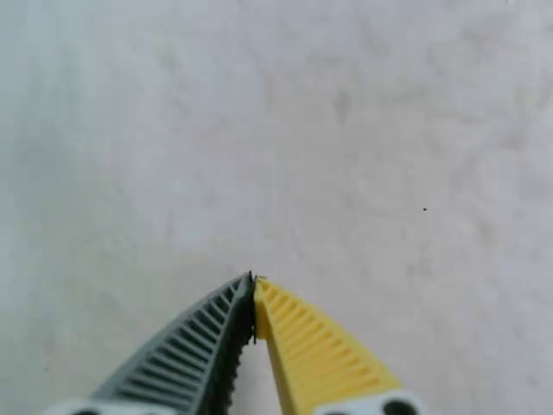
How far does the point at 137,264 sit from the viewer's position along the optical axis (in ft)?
0.487

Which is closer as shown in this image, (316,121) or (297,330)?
(297,330)

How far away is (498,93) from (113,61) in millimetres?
157

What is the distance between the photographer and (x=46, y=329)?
0.146m

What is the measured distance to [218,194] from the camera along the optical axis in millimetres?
152

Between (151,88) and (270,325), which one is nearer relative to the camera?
(270,325)

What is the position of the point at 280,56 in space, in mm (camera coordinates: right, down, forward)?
(1, -63, 161)

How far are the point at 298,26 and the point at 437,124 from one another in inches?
2.74

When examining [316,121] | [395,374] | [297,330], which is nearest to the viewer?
[297,330]

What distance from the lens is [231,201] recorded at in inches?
5.93

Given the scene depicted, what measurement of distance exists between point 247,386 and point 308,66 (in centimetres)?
12.5

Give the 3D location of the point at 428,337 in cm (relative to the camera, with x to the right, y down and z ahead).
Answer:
(5.2, 4.5, 13.6)

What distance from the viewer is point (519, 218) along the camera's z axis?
14.1 cm

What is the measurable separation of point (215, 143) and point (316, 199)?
46mm

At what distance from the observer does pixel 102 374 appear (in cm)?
14.1

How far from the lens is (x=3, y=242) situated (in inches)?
6.07

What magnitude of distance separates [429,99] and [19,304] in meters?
0.176

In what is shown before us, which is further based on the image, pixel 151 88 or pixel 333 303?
pixel 151 88

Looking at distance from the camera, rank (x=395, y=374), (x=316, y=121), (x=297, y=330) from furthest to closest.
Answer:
(x=316, y=121)
(x=395, y=374)
(x=297, y=330)

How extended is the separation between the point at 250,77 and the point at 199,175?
46mm

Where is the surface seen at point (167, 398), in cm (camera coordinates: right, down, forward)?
(-2.2, 3.9, 8.0)

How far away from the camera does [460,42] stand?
0.156m

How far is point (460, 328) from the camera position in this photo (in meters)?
0.136
